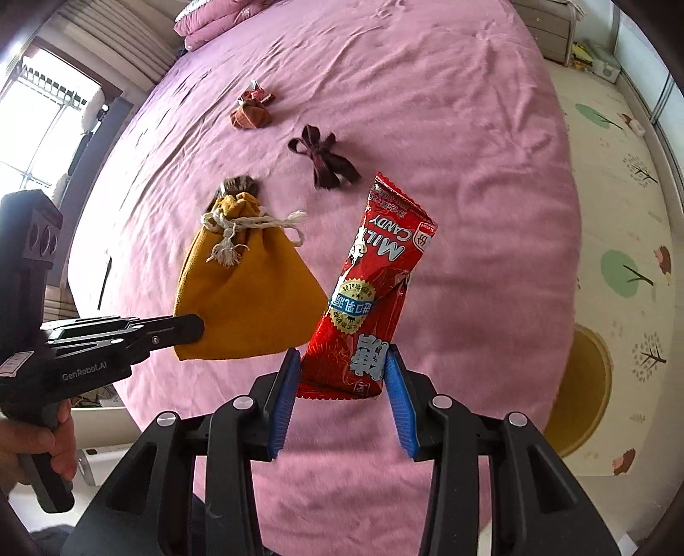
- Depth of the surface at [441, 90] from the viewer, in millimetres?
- 251 millimetres or so.
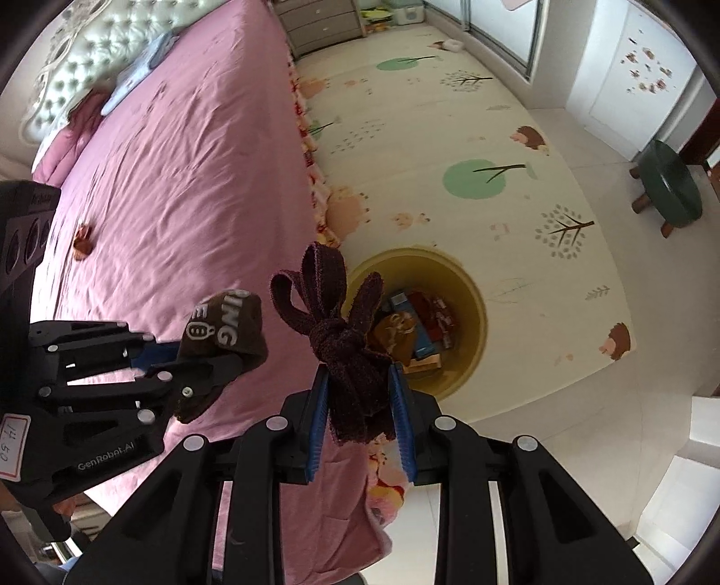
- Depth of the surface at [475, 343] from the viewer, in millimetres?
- 455 millimetres or so.
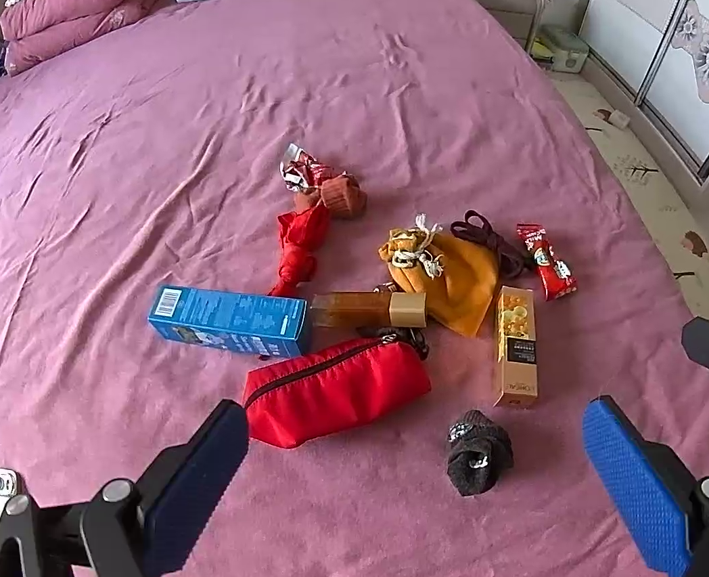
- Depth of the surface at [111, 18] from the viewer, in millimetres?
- 1015 millimetres or so.
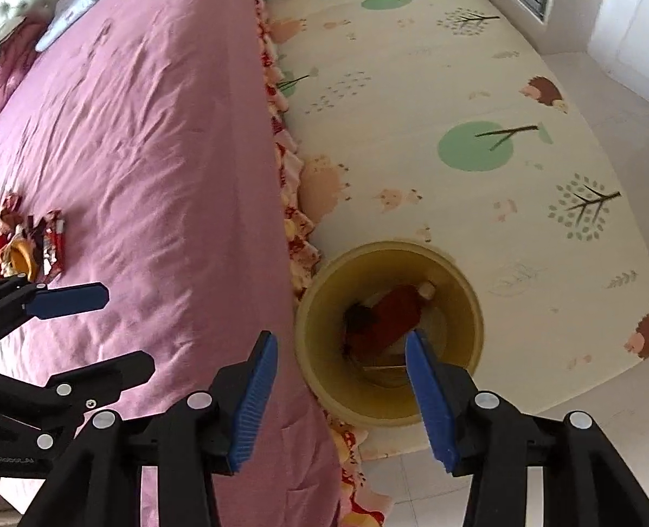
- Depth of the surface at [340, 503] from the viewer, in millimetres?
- 363 millimetres or so.
